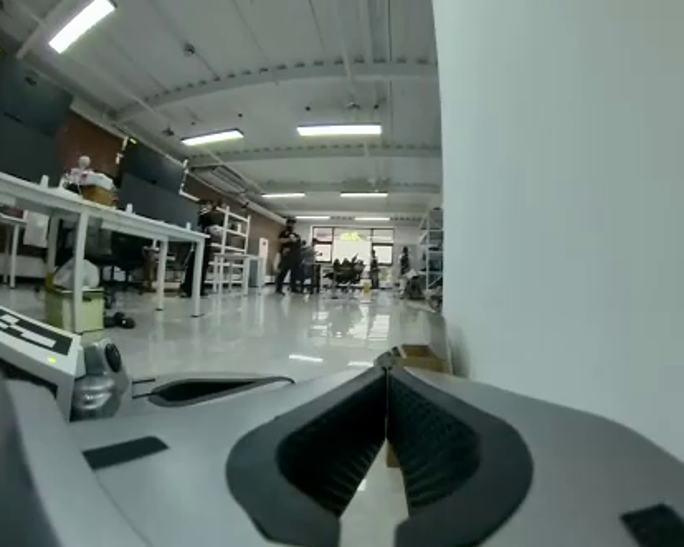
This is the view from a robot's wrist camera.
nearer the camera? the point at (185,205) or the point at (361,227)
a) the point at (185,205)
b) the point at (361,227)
a
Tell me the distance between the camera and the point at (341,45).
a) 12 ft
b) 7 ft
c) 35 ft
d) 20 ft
b
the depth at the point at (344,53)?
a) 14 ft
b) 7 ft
b
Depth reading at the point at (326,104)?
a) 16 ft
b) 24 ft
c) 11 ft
c
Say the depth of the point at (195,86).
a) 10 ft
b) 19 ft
a
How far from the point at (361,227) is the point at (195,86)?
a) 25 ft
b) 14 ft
b
